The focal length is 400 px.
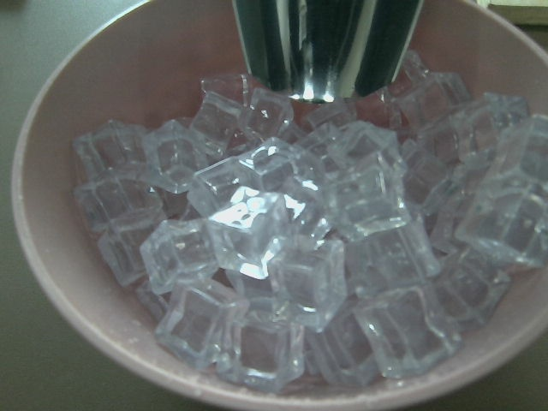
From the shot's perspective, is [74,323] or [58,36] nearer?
[74,323]

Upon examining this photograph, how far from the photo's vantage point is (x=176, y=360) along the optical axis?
124 mm

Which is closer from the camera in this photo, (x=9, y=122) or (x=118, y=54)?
(x=118, y=54)

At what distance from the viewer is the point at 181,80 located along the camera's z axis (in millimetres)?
214

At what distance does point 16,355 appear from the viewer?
205 mm

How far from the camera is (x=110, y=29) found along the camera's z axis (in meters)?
0.187

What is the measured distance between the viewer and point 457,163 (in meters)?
0.188

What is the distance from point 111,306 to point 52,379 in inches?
3.62

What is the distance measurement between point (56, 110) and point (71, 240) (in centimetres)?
5.9

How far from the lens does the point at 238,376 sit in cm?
12.7

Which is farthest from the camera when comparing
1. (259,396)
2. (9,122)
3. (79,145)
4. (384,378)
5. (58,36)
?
(58,36)

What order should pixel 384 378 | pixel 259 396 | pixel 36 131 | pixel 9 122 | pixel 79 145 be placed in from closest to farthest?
pixel 259 396 < pixel 384 378 < pixel 36 131 < pixel 79 145 < pixel 9 122

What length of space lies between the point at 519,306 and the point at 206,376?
0.097 m

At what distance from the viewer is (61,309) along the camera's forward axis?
0.115 metres

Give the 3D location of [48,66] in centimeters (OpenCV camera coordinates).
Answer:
(-18.0, -11.3, 31.6)

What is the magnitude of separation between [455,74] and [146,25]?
0.153 m

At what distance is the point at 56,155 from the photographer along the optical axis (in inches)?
6.77

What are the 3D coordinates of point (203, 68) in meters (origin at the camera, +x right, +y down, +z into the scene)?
(-0.039, -0.076, 0.216)

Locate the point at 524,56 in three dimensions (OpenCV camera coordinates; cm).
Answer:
(10.8, -6.5, 17.1)

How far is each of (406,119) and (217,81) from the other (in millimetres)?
103

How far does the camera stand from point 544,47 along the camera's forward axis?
0.298 meters

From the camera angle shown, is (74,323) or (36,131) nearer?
(74,323)

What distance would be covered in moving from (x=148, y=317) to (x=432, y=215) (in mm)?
130
